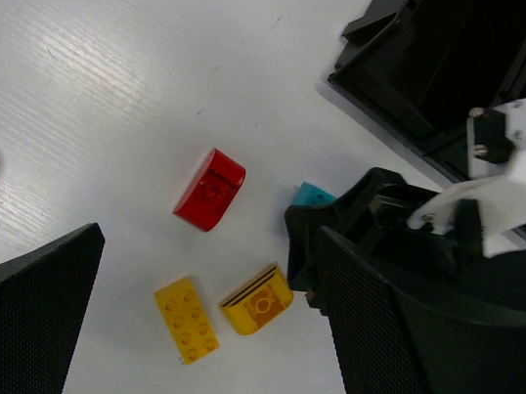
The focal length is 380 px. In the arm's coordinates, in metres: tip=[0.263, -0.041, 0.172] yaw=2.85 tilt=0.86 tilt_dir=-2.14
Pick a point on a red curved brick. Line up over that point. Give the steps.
Red curved brick: at (210, 190)
Spot straight below the gripper: (152, 195)
Error right in the image ≈ 0.042 m
Error up in the image ≈ 0.005 m
Image right, in the arm's axes = (cos(yaw), sin(yaw)) = (cos(2.85), sin(2.85)) = (-0.958, 0.287)
Image up, in the arm's axes = (-sin(yaw), cos(yaw)) = (-0.287, -0.958)
Move = error right × image right + error up × image up = 0.042 × (-0.958, 0.287) + 0.005 × (-0.287, -0.958) = (-0.042, 0.007) m
Target = tip + move = (0.263, -0.041) + (-0.042, 0.007) = (0.221, -0.034) m
Distance to move = √((-0.042)² + 0.007²) = 0.043 m
Already lined up (within 0.02 m)? 0.043 ≥ 0.02, so no
